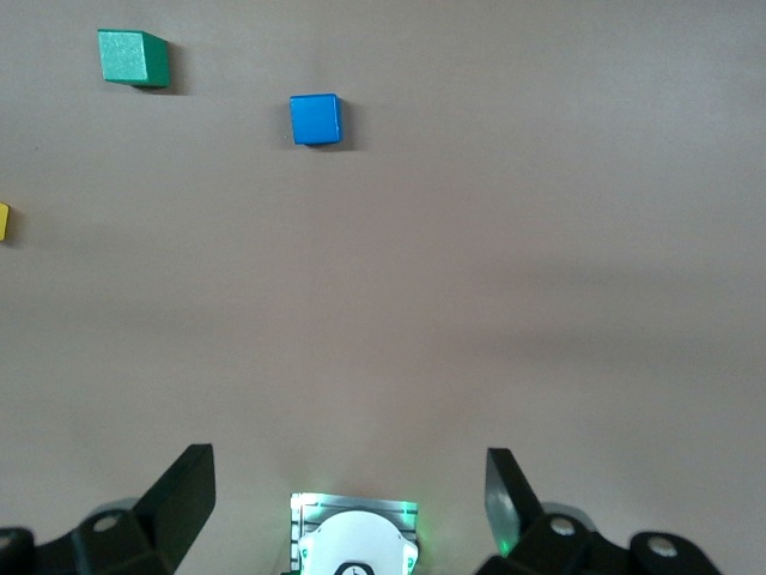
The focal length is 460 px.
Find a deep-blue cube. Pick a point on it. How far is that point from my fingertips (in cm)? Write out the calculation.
Where the fingertips would meet: pixel (355, 458), depth ~ 16.4 cm
Deep-blue cube: pixel (317, 125), depth ~ 50.3 cm
Ahead = object depth - fingertip depth = 50.3 - 16.4 = 33.9 cm
Right of the fingertips ~ -6.3 cm
Down from the fingertips ~ -23.8 cm
Straight-line distance = sqrt(ahead**2 + right**2 + down**2) = sqrt(33.9**2 + (-6.3)**2 + (-23.8)**2) = 41.9 cm
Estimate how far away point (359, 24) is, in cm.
51.2
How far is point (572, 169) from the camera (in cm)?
55.5
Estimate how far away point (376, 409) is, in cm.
66.4
